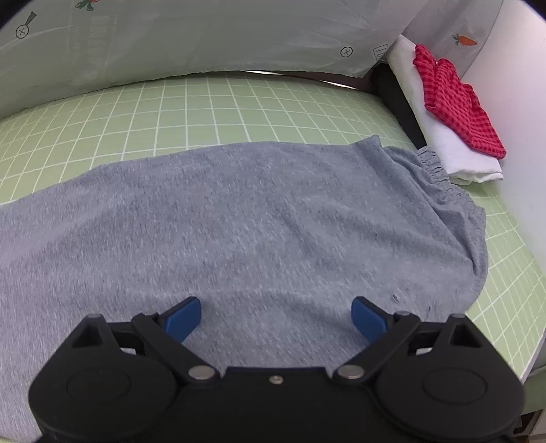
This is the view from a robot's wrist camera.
distance from the spot at pixel <375, 237> to the pale fabric wall near <205, 34> in cm? Write numbers in words.
Answer: thirty-seven centimetres
Which is further into the scene, the pale fabric wall near <205, 34> or the red checked garment near <457, 102>?
Answer: the red checked garment
Which of the spot at pixel <133, 58> and the spot at pixel <414, 301> is at the front, depth-wise?
Answer: the spot at pixel <414, 301>
